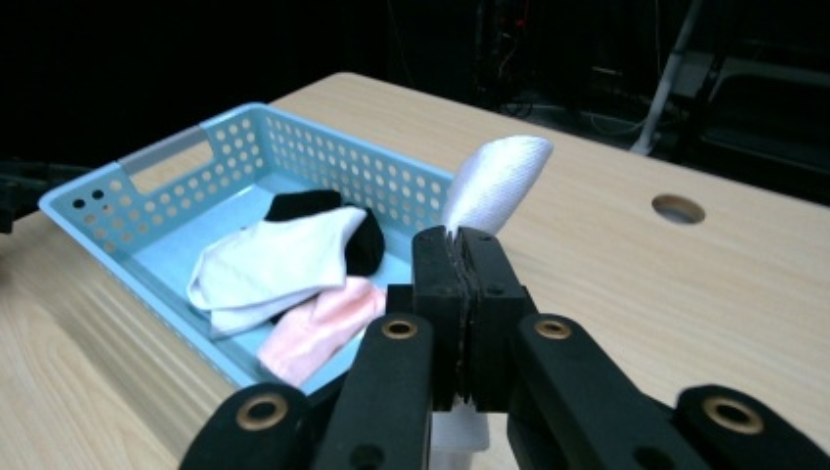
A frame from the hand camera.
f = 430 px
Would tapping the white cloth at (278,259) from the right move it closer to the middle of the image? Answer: no
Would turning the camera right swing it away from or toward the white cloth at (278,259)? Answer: away from
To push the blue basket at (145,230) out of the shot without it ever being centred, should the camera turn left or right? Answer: right
